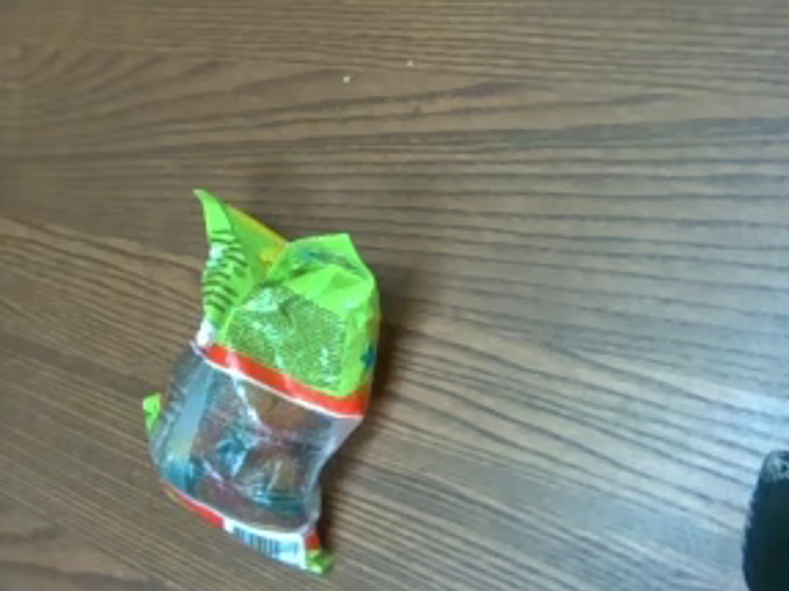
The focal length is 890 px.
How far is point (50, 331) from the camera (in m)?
0.54
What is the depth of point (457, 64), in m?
0.46
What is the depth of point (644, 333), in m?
0.37
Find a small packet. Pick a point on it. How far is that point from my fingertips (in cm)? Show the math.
Where the fingertips would meet: pixel (308, 499), depth ~ 9.5 cm
Small packet: pixel (259, 408), depth ~ 40.3 cm
Ahead = object depth - fingertip depth = 40.3 - 9.5 = 30.8 cm
Right of the fingertips ~ -2.3 cm
Down from the fingertips ~ 7.2 cm
Straight-line distance = sqrt(ahead**2 + right**2 + down**2) = sqrt(30.8**2 + (-2.3)**2 + 7.2**2) = 31.7 cm
